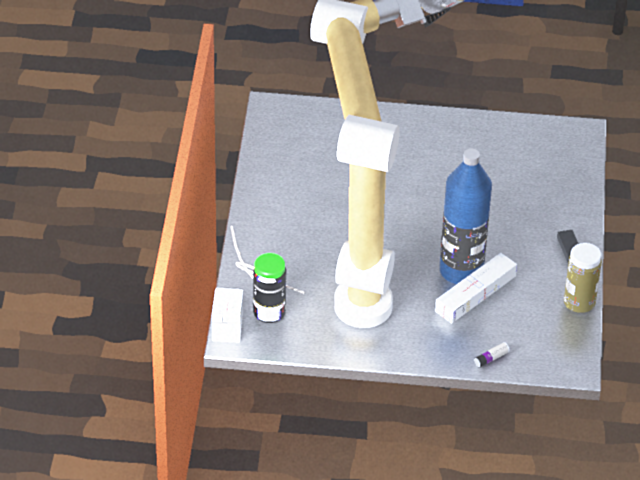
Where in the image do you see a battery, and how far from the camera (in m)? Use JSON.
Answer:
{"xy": [491, 354], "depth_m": 4.698}

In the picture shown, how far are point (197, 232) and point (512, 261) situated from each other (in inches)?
27.58

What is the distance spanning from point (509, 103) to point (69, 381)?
139.7 cm

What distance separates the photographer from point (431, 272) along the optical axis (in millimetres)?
4874

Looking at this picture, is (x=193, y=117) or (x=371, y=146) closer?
(x=371, y=146)

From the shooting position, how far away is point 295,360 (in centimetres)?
470.4

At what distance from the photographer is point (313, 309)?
479.7 centimetres

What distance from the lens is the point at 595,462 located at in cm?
539.7

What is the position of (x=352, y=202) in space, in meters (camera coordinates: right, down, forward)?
(0.060, -0.069, 4.558)

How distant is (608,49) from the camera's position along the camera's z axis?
6357 millimetres

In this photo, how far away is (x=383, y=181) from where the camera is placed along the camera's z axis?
451.8 centimetres

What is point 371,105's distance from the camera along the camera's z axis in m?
4.511

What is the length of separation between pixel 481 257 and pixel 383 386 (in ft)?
2.606

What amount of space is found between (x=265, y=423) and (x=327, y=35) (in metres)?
1.077

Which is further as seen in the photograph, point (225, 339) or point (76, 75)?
point (76, 75)

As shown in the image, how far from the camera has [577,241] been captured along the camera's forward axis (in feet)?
16.130

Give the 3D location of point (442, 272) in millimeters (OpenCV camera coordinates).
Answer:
(240, 64, 4860)

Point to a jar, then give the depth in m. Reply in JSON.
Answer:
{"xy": [582, 278], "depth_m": 4.731}
